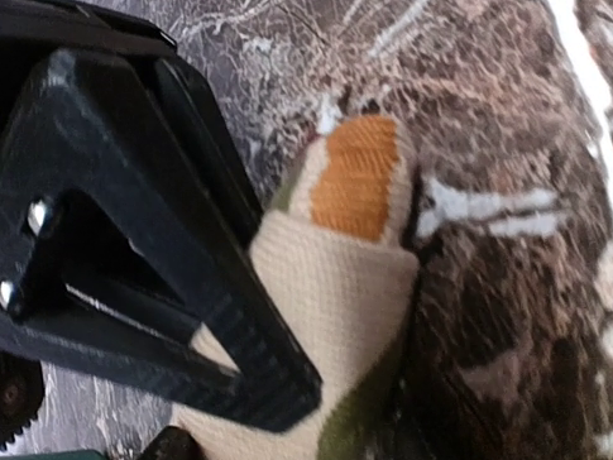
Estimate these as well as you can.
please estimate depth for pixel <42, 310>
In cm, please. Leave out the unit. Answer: 8
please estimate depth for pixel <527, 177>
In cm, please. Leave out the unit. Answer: 8
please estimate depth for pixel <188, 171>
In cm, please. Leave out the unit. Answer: 7
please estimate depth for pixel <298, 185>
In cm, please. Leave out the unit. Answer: 8
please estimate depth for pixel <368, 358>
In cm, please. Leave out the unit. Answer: 8
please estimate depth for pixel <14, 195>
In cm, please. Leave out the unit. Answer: 6
